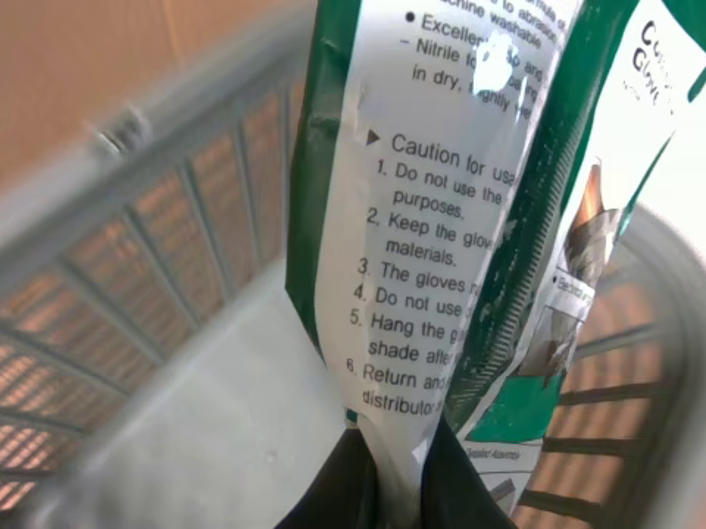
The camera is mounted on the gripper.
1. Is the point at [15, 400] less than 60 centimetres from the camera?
yes
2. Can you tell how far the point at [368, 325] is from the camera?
about 7.5 centimetres
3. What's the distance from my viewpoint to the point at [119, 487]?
about 38.3 centimetres
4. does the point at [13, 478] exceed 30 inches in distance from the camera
no
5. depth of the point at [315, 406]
about 42.6 centimetres
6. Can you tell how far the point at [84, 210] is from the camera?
about 23.7 centimetres
